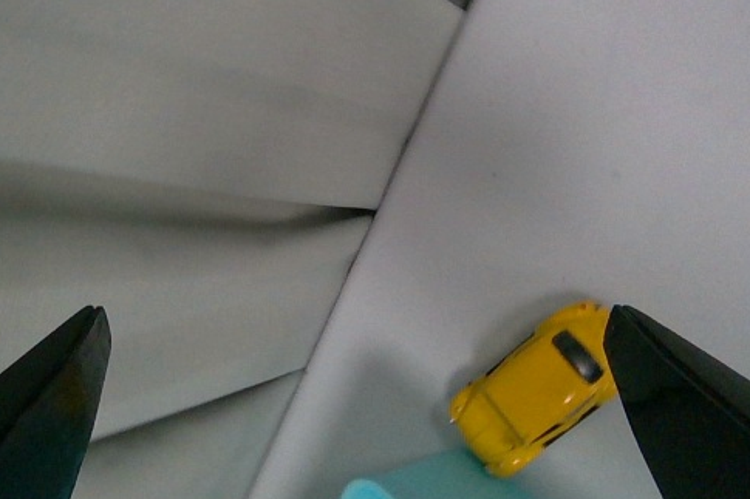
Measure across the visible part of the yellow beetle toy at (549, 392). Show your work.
True size ≈ 4.4 cm
Endpoints: (516, 350), (575, 425)
Size in the image = √((575 - 516)² + (425 - 350)²) = 95 px
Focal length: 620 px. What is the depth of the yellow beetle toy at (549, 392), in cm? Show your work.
Depth = focal length × true size / size in the image = 620 × 4.4 / 95 = 28.7 cm
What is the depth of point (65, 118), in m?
0.19
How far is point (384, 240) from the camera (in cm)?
40.4
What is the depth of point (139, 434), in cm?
32.5
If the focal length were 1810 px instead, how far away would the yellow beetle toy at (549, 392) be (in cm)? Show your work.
Depth = focal length × true size / size in the image = 1810 × 4.4 / 95 = 83.8 cm
